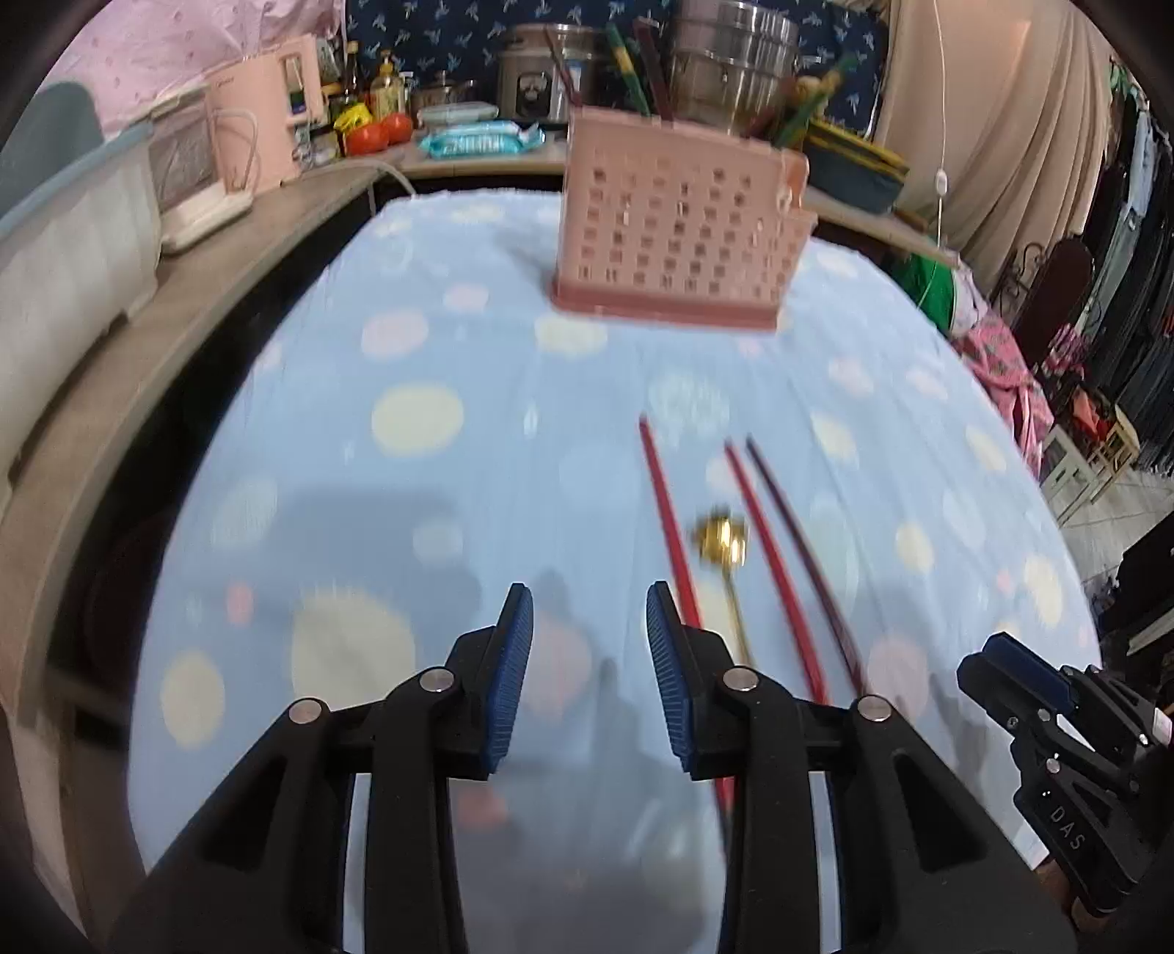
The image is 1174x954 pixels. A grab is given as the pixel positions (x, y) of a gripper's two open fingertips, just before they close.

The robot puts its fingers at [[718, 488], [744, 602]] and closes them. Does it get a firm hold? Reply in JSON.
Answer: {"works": true}

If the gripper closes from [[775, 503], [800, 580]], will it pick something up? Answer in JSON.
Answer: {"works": false, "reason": "misses"}

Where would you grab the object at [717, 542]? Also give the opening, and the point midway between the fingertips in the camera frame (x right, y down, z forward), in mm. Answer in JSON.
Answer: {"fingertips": [[722, 506], [726, 582]], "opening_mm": 42, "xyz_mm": [65, 32, 206]}

